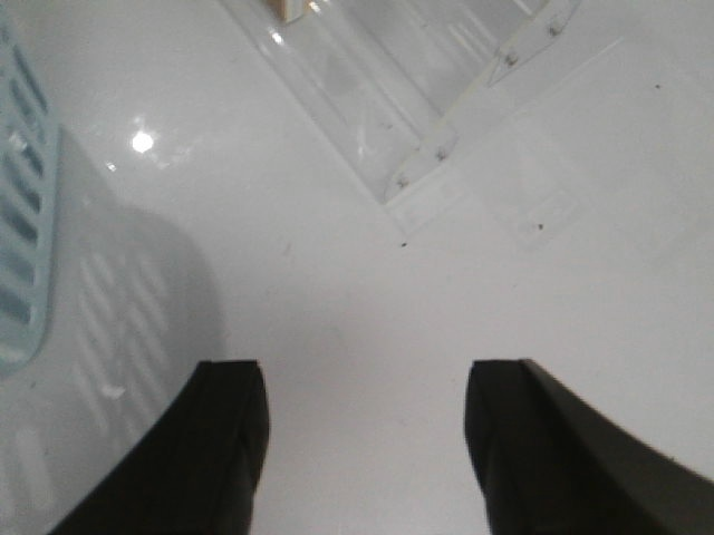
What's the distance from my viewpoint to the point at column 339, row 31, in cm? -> 38.8 centimetres
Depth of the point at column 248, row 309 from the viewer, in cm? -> 31.9 centimetres
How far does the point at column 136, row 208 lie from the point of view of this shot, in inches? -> 13.1 inches
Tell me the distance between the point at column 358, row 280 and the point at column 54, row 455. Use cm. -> 18.6 centimetres
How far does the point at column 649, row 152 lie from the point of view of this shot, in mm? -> 379 millimetres
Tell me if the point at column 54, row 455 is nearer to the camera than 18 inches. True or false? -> True
